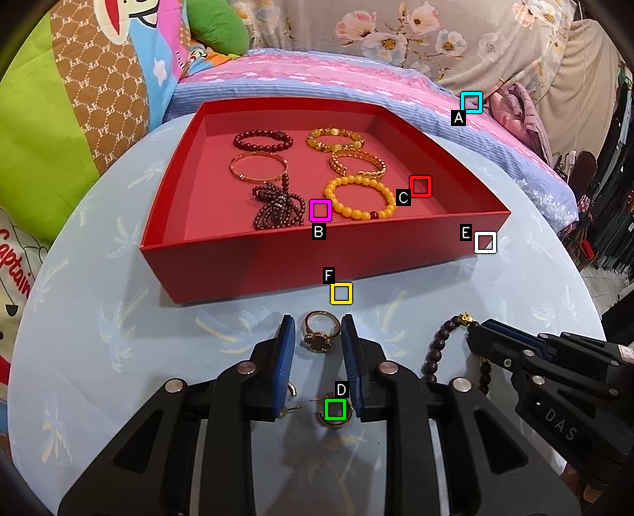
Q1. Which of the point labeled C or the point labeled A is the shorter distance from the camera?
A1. Should be the point labeled C.

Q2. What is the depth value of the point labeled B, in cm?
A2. Roughly 18.8cm from the viewpoint.

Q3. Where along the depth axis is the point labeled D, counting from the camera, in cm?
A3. Somewhere near 10.2cm.

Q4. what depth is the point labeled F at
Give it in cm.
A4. Estimated at 14.5cm.

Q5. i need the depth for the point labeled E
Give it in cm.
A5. Roughly 16.7cm from the viewpoint.

